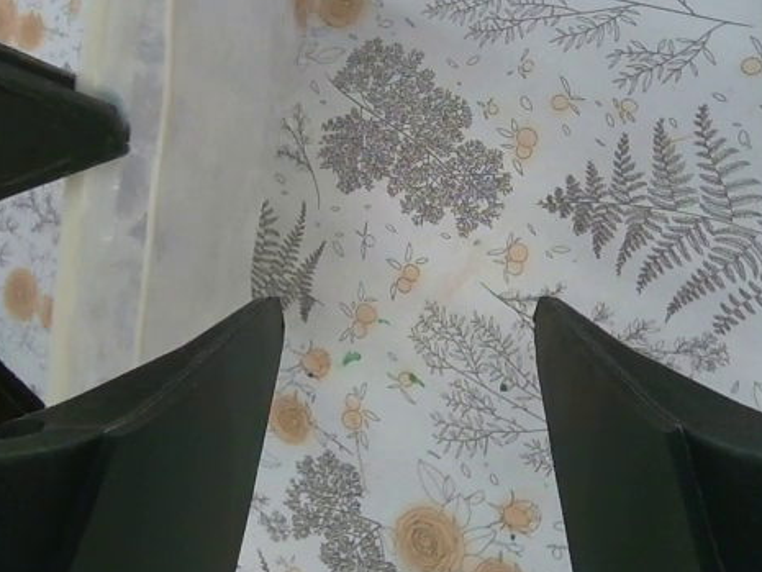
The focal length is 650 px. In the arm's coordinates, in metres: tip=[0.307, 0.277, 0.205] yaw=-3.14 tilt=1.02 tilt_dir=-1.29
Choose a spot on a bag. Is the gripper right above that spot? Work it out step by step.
Bag: pixel (166, 74)
Where the gripper would land: (568, 299)
Error right in the image ~ -0.050 m
Error up in the image ~ 0.056 m
Image right, in the arm's axes = (cos(yaw), sin(yaw)) = (cos(-3.14), sin(-3.14)) = (-1.000, -0.002)
Image up, in the arm's axes = (-sin(yaw), cos(yaw)) = (0.002, -1.000)
Move = error right * image right + error up * image up = -0.050 * (-1.000, -0.002) + 0.056 * (0.002, -1.000) = (0.050, -0.056) m
New position = tip + move = (0.307, 0.277) + (0.050, -0.056) = (0.357, 0.221) m
Length of the move = sqrt(0.050**2 + (-0.056)**2) = 0.075 m
Lined up (within 0.02 m)? 0.075 >= 0.02, so no
